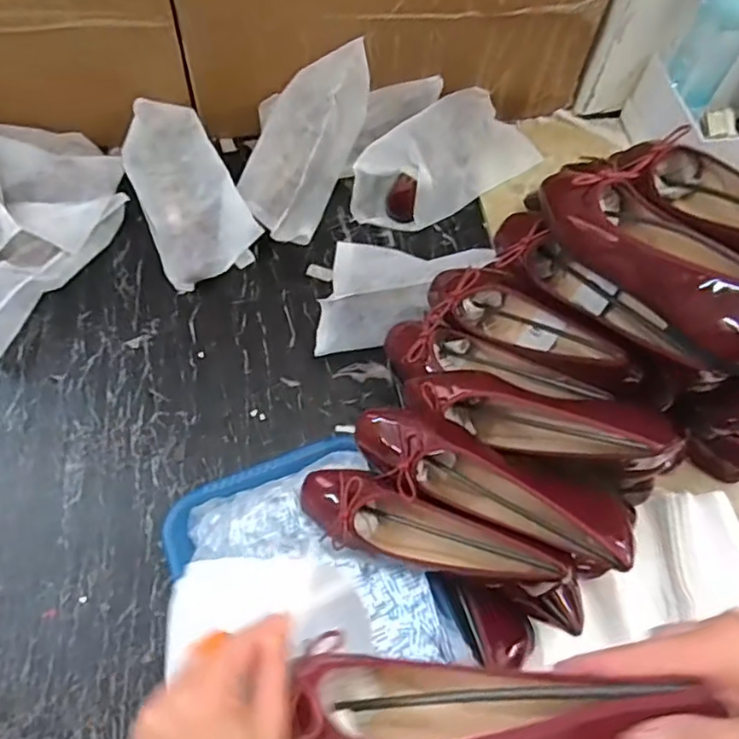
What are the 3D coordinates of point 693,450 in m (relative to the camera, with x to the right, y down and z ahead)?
(0.406, 0.102, 0.760)

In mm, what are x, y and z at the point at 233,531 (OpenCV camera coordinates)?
(-134, 159, 598)

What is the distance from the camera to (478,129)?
0.920 m

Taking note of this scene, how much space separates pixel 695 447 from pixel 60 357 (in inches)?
32.28

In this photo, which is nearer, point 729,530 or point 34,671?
point 34,671

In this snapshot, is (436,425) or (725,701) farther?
(436,425)

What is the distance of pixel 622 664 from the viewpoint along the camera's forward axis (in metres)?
0.295

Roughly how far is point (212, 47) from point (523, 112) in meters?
0.521

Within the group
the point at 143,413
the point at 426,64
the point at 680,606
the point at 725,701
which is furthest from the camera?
the point at 426,64

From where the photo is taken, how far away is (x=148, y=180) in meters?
0.869

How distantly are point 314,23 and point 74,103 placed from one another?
1.238 ft

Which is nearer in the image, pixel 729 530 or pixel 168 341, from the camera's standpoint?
pixel 729 530

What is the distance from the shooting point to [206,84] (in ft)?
3.300

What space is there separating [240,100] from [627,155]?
667 millimetres

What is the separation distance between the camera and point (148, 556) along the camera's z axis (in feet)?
2.242

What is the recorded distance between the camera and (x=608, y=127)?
1010mm

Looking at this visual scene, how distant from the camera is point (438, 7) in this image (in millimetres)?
848

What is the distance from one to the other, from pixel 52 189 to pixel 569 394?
2.365ft

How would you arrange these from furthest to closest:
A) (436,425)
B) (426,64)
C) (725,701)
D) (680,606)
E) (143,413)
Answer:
(426,64), (143,413), (680,606), (436,425), (725,701)

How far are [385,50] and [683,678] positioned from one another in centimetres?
86.9

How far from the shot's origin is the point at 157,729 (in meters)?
0.291

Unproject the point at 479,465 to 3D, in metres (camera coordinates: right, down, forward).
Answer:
(0.100, 0.088, 0.554)

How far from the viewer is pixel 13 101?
2.881ft
